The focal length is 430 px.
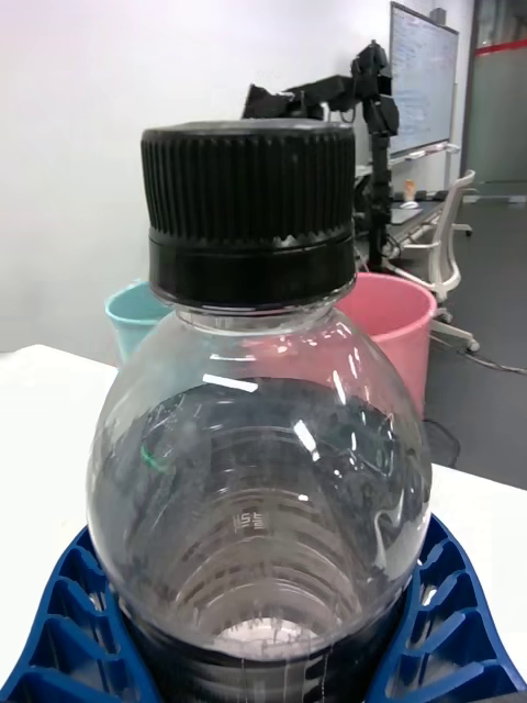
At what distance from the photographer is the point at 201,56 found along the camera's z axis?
1877 mm

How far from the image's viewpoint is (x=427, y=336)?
339 millimetres

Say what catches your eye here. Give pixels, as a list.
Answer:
- bottle [258, 483]

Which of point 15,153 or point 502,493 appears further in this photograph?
point 15,153

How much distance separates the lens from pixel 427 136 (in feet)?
12.06

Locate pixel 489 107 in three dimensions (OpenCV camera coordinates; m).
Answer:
(2.982, -3.218, 5.520)

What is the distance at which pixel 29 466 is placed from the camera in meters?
0.58

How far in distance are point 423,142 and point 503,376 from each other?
2.44m

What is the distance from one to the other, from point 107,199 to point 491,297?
2.60 meters

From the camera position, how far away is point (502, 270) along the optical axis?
11.322ft

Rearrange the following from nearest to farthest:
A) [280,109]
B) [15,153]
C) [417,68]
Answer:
[280,109] → [15,153] → [417,68]

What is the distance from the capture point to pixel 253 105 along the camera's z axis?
2.975ft

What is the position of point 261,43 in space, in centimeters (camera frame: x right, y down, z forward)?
(1.3, -159.4, 217.7)

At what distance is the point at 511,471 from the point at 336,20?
112.07 inches

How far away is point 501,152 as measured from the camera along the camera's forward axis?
564.2 centimetres

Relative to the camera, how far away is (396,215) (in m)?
2.34

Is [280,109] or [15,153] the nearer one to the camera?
[280,109]

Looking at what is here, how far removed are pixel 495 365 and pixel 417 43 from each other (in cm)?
259.7
